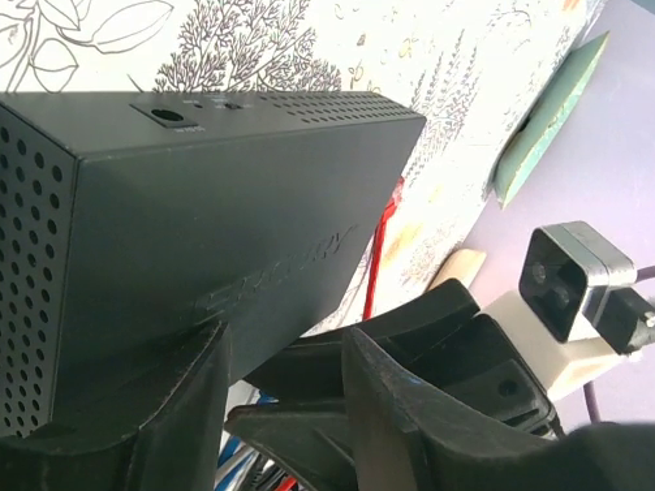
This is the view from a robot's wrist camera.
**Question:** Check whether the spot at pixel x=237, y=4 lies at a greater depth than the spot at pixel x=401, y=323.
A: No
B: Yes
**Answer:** A

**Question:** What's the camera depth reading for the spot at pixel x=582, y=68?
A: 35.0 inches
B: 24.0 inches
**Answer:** B

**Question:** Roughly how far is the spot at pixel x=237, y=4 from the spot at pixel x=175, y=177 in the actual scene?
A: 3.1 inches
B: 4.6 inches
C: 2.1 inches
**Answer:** C

